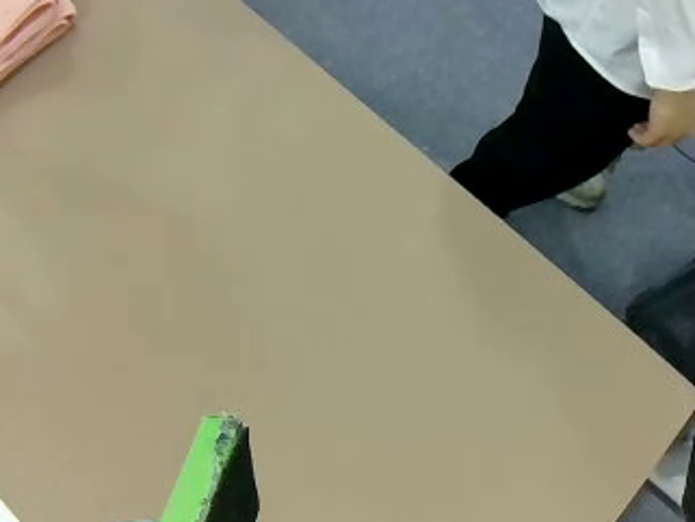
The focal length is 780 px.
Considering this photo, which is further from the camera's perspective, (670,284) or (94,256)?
(670,284)

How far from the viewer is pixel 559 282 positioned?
0.836 m

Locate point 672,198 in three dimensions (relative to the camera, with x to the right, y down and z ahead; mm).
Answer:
(833, -159, 1884)

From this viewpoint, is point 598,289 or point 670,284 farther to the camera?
point 598,289

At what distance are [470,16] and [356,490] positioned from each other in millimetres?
1599

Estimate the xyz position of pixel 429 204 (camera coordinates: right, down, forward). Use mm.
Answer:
(91, -63, 863)

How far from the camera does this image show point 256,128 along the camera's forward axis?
889 mm

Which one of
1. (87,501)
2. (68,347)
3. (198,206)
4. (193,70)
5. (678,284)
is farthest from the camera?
(678,284)

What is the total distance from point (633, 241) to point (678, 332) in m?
0.306

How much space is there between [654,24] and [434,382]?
425 millimetres

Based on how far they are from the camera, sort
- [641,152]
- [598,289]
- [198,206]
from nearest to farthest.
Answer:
[198,206]
[598,289]
[641,152]

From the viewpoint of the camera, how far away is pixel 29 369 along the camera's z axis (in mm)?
781

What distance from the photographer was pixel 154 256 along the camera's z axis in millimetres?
830

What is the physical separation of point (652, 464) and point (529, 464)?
0.139 m

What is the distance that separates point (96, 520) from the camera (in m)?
0.731

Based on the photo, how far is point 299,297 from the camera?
82.1 cm

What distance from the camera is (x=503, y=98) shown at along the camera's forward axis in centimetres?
195.3

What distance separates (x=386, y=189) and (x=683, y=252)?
125.3 cm

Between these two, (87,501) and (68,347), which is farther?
(68,347)

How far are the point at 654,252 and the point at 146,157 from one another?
1.383m

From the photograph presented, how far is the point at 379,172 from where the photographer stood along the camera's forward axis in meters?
0.875

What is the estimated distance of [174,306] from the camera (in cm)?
81.2

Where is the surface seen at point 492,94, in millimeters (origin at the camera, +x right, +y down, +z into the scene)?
(370, -431, 1957)
